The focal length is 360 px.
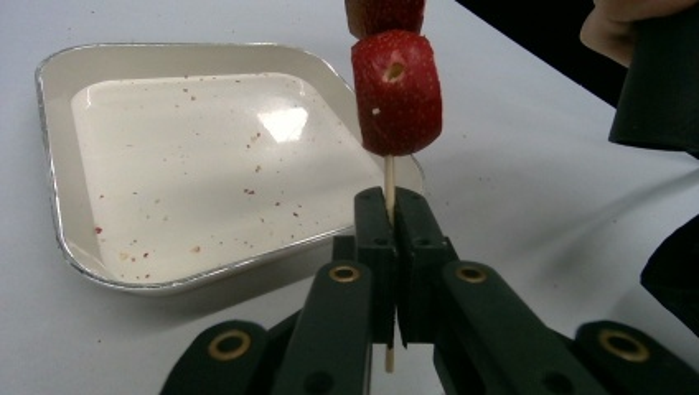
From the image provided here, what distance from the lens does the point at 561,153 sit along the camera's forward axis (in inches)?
10.94

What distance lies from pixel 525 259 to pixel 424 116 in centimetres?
13.7

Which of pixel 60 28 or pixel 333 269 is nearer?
pixel 333 269

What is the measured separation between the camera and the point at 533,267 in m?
0.184

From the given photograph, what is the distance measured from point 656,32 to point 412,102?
3.55 inches

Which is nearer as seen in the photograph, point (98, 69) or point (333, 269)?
point (333, 269)

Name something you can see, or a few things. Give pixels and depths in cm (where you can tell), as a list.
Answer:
- thin wooden skewer (389, 175)
- tray (190, 165): 16.5 cm

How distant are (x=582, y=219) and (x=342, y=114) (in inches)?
6.52

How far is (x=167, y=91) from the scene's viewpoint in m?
0.197

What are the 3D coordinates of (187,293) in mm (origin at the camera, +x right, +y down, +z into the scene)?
(-58, 34, 128)

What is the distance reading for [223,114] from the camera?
196 millimetres

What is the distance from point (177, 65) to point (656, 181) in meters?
0.362

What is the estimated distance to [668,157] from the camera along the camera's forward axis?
0.325m

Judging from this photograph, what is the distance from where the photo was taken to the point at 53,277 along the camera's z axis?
0.120 meters

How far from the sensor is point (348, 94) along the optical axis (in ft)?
0.719

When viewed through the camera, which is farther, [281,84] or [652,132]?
[281,84]

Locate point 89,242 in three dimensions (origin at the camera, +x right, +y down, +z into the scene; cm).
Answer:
(-9.2, 1.6, 12.6)

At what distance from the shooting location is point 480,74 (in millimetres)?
344
